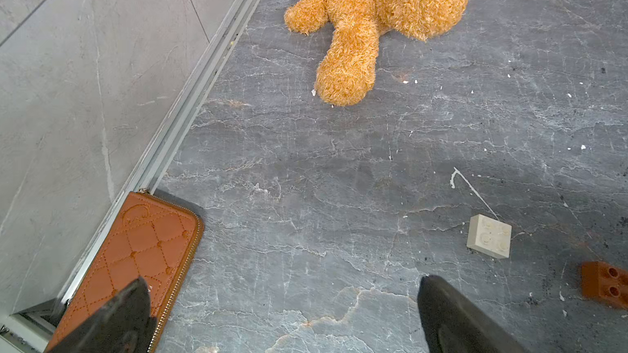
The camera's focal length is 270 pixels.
Trimming one side off the image so that the orange wallet stays in, which side goes, the left or right?

Right.

To set a cup at the far right of the pair in the image, next to which object should it go, the brown brick at pixel (611, 287) or the orange wallet?

The brown brick.

When adding a border on one side to centre the brown brick at pixel (611, 287), which side is left without a border, left or right?

Left.

Which vertical rule-of-thirds line is the white brick at pixel (488, 235) nearer to: right or left?

Right.

